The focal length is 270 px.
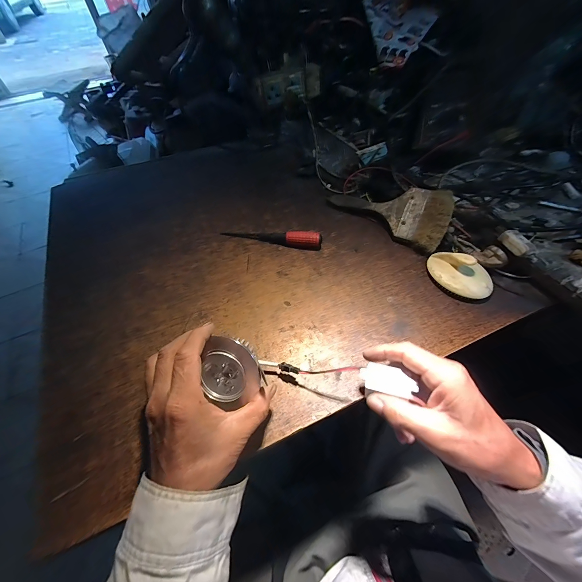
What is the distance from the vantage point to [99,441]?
28.7 cm

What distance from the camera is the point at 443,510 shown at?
0.436m

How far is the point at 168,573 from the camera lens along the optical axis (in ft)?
0.646

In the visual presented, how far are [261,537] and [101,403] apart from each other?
1.221ft

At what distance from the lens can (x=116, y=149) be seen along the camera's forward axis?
66.50 inches

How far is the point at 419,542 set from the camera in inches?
17.09

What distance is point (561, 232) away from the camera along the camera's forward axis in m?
0.431

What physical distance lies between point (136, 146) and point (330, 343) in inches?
79.96

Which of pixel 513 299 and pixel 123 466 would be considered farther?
pixel 513 299

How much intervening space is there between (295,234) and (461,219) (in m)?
0.286

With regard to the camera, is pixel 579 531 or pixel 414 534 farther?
pixel 414 534

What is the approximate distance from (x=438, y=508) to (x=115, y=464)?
1.548ft

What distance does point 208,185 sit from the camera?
580 mm

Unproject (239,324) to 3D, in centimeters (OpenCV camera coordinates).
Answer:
(-6.9, 4.5, 37.1)

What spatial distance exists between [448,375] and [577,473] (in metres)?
0.139

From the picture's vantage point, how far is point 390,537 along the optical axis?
440 mm

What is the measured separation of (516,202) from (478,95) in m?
0.377

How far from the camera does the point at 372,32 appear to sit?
61.0cm

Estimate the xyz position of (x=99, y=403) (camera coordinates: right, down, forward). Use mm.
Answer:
(-215, 126, 308)

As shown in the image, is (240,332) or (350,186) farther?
(350,186)

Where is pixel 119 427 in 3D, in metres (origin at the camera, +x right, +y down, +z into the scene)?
(-0.183, 0.145, 0.293)

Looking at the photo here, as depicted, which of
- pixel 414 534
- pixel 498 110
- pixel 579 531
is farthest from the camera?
pixel 498 110

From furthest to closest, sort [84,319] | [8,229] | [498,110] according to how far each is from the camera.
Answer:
[8,229], [498,110], [84,319]
